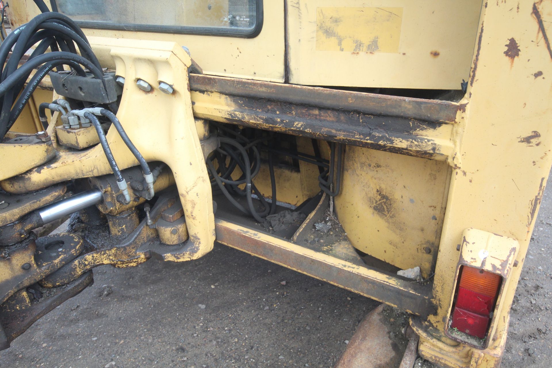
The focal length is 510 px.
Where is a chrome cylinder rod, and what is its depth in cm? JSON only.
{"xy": [70, 205], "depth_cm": 165.5}
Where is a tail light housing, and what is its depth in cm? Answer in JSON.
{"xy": [480, 287], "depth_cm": 129.6}
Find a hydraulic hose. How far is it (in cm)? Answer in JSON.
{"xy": [109, 154], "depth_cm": 159.9}
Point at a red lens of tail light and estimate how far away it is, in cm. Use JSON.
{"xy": [475, 300], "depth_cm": 132.0}
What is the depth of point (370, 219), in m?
1.72
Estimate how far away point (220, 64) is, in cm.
165.5
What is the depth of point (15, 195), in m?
1.60
